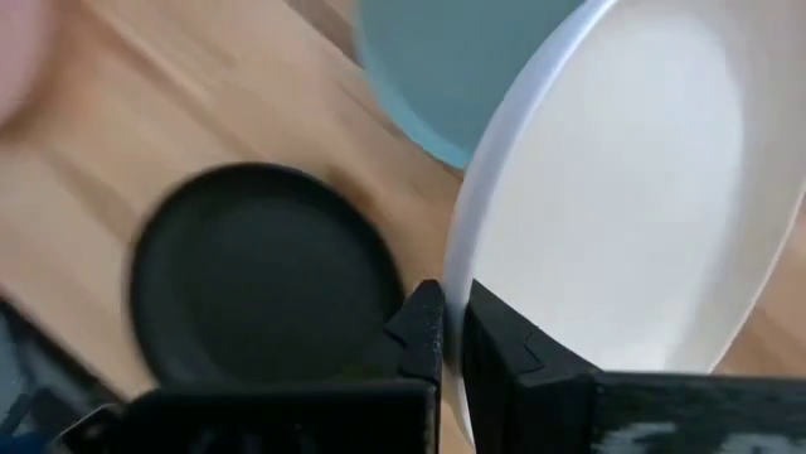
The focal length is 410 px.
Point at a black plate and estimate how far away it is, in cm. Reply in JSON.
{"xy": [267, 294], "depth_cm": 28.9}
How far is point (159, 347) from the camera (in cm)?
29.0
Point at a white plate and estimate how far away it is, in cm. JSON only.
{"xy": [631, 194], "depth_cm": 13.1}
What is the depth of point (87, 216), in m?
0.306
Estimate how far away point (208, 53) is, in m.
0.274
